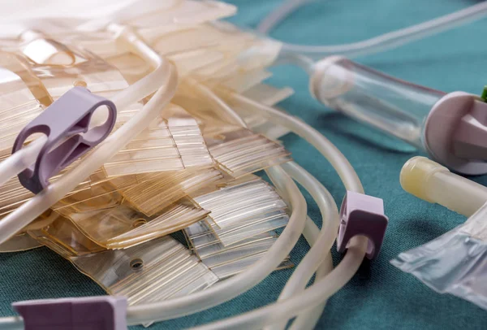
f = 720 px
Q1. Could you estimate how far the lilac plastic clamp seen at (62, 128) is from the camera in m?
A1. 0.214 metres

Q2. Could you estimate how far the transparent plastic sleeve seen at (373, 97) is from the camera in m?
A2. 0.317 metres

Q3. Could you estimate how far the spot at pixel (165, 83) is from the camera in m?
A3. 0.257 metres

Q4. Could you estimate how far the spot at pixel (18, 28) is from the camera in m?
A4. 0.309 metres

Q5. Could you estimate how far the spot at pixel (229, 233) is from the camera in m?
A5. 0.242 metres

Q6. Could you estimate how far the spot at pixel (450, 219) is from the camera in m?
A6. 0.255 metres

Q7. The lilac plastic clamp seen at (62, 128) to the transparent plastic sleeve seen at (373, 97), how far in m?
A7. 0.153 metres

